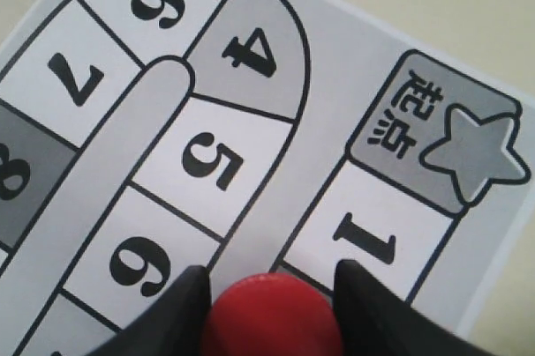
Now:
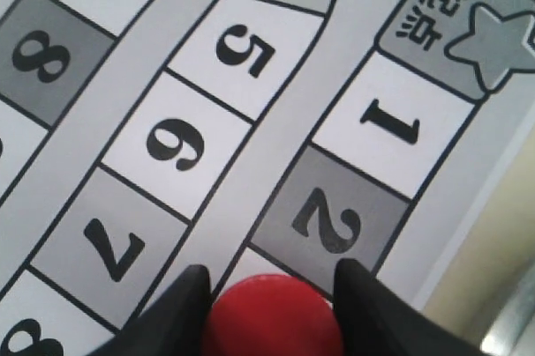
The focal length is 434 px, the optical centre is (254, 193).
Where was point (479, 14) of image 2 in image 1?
[456, 117]
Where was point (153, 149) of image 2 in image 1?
[116, 272]
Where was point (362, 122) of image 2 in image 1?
[335, 239]
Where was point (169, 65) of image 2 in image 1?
[134, 178]
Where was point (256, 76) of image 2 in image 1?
[224, 188]
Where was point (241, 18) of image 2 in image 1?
[207, 126]
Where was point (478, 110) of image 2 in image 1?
[457, 225]
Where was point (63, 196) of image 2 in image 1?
[23, 326]
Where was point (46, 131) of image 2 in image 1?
[6, 254]
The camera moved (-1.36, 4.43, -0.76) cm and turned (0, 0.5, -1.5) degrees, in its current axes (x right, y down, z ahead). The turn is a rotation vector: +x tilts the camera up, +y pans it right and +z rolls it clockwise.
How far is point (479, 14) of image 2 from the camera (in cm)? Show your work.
In image 1: (456, 117)
Lens distortion: small
Corrected for the turn = (456, 117) rotated by (0, -0.5, 1.5) degrees = (453, 123)
Disparity in y = 123 − 14 = 109 px
Pixels from centre = 123 − 193 = -70 px
Depth = (focal length × move down − pixels from centre × move ahead) / disparity = (434 × 4.43 − (-70) × (-0.76)) / 109 = (1922.62 − 53.2) / 109 = 1869.42 / 109 = 17.2 cm
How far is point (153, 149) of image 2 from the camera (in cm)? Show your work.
In image 1: (116, 272)
Lens distortion: small
Corrected for the turn = (116, 272) rotated by (0, -0.5, 1.5) degrees = (110, 269)
Disparity in y = 269 − 149 = 120 px
Pixels from centre = 269 − 193 = 76 px
Depth = (focal length × move down − pixels from centre × move ahead) / disparity = (434 × 4.43 − 76 × (-0.76)) / 120 = (1922.62 − (-57.76)) / 120 = 1980.38 / 120 = 16.5 cm
